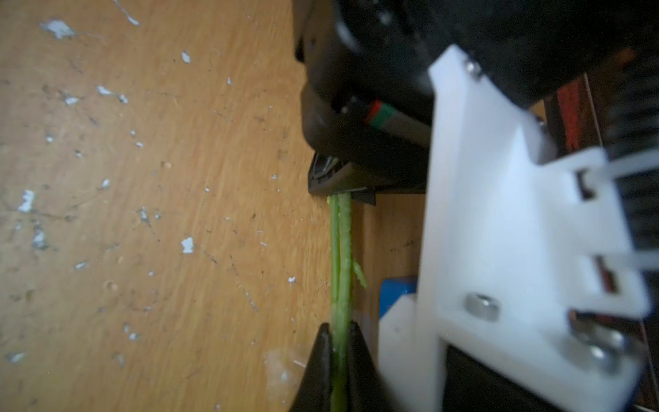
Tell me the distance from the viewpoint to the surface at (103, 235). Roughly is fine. 11 cm
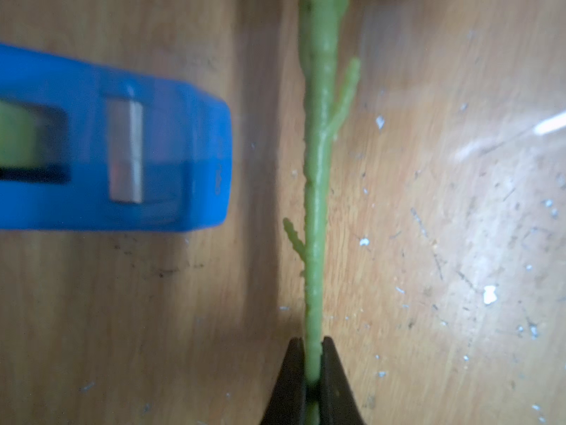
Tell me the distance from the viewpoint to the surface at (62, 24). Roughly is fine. 11 cm
